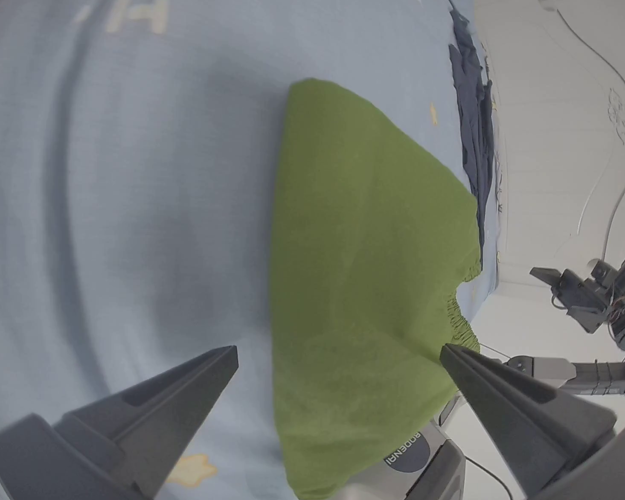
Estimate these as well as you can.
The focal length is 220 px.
Work out whether the spot at pixel 215,211 or the spot at pixel 515,251 is the more distant one.
Options: the spot at pixel 215,211 | the spot at pixel 515,251
=> the spot at pixel 515,251
Work out whether the spot at pixel 438,57 or the spot at pixel 171,198 is the more distant one.
Options: the spot at pixel 171,198 | the spot at pixel 438,57
=> the spot at pixel 438,57
Work out whether the spot at pixel 193,257 or the spot at pixel 462,142 is the more distant one.
Options: the spot at pixel 462,142 | the spot at pixel 193,257
=> the spot at pixel 462,142
what depth is the spot at pixel 269,86 at
Options: 22 centimetres | 46 centimetres | 11 centimetres
=> 11 centimetres
